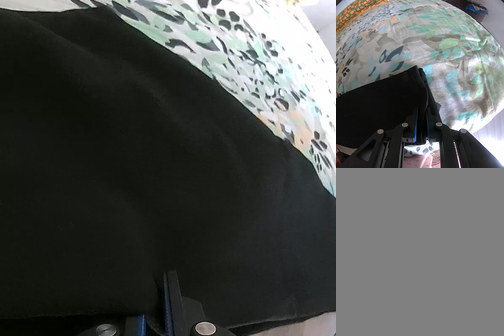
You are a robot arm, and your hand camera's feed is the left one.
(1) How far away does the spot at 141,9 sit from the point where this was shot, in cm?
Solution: 30.0 centimeters
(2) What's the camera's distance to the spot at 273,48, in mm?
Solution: 501 millimeters
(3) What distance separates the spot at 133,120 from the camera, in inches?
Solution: 6.3 inches
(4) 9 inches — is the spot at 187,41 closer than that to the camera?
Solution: nope
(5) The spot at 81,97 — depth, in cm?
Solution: 14.3 centimeters
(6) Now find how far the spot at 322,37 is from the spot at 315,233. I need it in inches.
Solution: 127.4 inches
